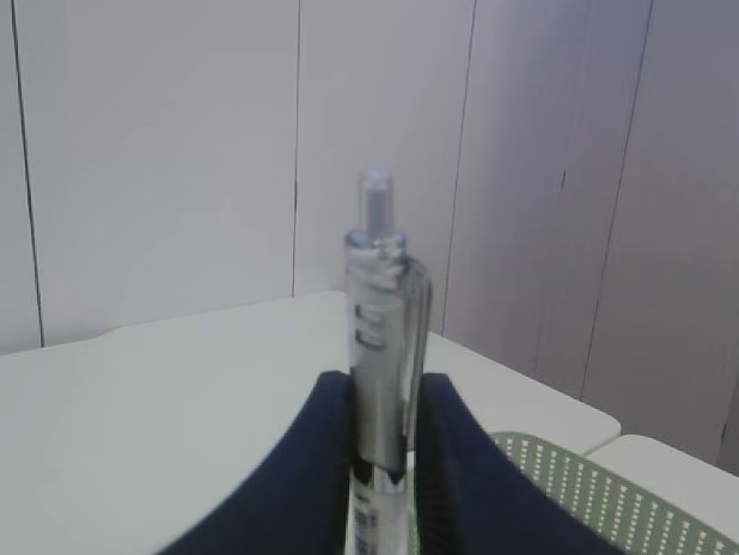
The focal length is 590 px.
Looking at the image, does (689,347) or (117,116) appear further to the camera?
(689,347)

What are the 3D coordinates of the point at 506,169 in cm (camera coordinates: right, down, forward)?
(30.9, -24.4, 132.2)

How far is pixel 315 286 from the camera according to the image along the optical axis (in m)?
1.08

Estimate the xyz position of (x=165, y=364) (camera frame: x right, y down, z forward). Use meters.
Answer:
(-0.265, 0.113, 0.774)

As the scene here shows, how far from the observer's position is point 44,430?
2.016ft

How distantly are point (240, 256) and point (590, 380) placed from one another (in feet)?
4.00

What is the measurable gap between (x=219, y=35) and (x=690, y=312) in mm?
1320

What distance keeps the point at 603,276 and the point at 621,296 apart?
0.07 m

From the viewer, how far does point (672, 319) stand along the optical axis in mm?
1564

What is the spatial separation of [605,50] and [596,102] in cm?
12.3

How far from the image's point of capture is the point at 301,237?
1.04 meters

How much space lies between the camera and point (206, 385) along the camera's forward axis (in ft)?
2.37

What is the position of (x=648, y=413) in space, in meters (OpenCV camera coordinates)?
(0.773, 0.375, 1.652)

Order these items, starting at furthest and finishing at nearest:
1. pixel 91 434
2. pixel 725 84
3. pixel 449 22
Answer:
pixel 725 84 > pixel 449 22 > pixel 91 434

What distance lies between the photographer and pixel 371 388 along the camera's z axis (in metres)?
0.10

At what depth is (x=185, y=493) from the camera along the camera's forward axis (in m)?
0.53

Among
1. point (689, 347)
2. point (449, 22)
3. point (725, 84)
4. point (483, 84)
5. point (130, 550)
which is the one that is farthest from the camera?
point (689, 347)

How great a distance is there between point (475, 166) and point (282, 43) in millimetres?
512

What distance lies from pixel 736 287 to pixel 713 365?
0.21 m

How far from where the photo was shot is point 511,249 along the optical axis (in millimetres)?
1406

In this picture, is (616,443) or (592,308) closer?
(616,443)

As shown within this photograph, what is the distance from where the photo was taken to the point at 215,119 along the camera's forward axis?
890 mm

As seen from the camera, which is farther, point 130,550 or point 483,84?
point 483,84
